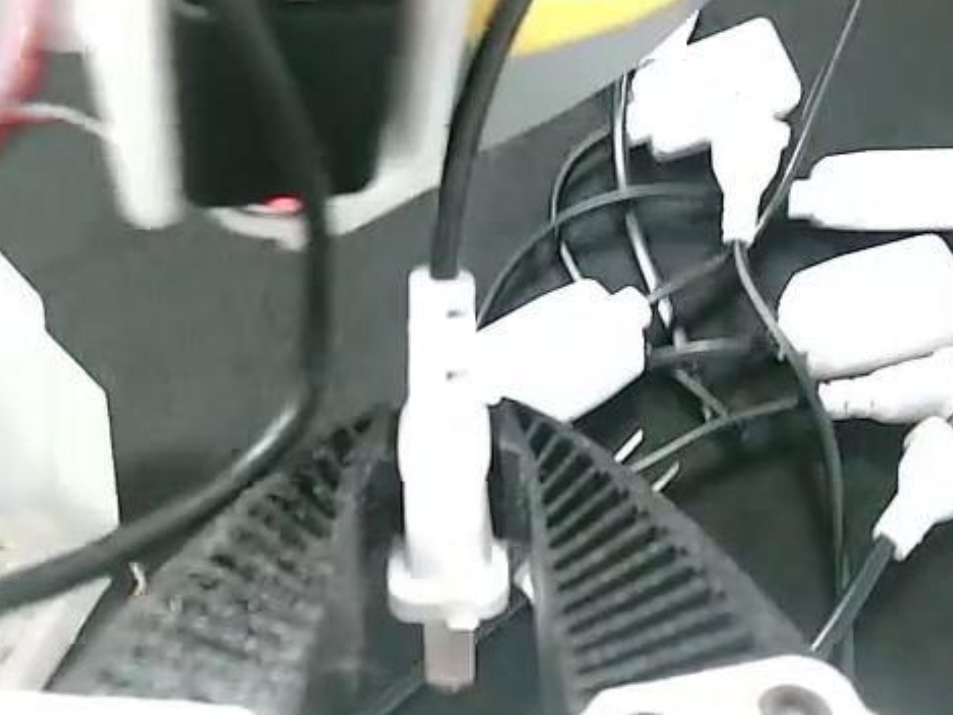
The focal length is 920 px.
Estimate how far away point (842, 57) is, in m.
0.32
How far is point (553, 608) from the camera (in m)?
0.09
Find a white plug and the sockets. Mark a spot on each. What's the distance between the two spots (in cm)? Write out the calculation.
White plug: pixel (450, 500), depth ≈ 11.6 cm
Sockets: pixel (878, 305), depth ≈ 25.9 cm
Difference across the image ≈ 11.5 cm
Depth difference = 25.9 − 11.6 = 14.3 cm
Distance = √(difference across the image² + depth difference²) = √(11.5² + 14.3²) = 18.4 cm
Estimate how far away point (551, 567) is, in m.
0.09
